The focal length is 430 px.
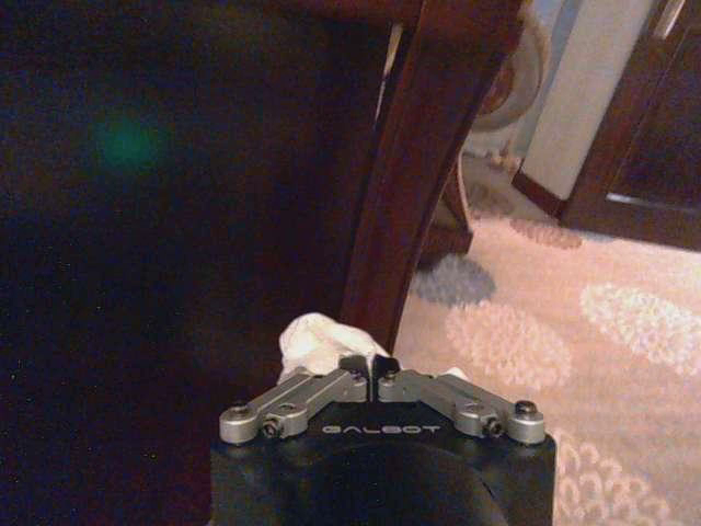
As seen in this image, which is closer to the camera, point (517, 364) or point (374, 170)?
point (374, 170)

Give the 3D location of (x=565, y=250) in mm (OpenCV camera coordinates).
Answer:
(841, -57, 1636)

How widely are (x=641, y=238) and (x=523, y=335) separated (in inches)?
46.05

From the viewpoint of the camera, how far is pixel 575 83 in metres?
1.906

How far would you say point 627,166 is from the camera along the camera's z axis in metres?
1.745

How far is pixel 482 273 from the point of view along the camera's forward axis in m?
1.374

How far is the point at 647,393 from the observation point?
100.8cm

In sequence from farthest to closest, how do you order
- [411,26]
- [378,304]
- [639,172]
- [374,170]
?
[639,172]
[378,304]
[374,170]
[411,26]

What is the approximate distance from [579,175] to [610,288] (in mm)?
594

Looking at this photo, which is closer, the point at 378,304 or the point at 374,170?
the point at 374,170

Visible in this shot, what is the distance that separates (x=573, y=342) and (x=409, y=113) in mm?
1043

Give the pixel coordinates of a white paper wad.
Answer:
(312,336)

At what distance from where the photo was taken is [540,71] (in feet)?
3.477

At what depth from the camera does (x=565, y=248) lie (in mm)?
1657

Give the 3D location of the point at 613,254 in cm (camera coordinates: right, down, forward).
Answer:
(105.8, -4.1, 168.3)

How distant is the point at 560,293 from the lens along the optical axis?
1.350 meters

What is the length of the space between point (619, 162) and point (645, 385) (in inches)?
42.49

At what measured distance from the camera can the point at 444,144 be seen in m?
0.335
